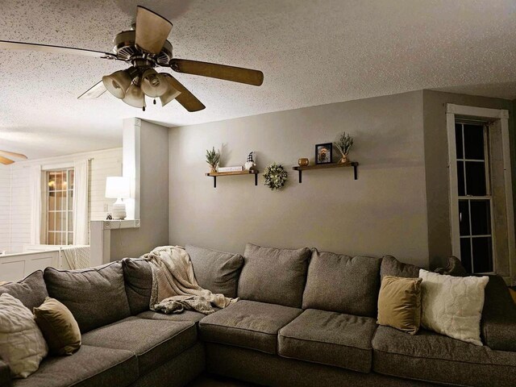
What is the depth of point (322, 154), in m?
3.672
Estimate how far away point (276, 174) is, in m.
3.943
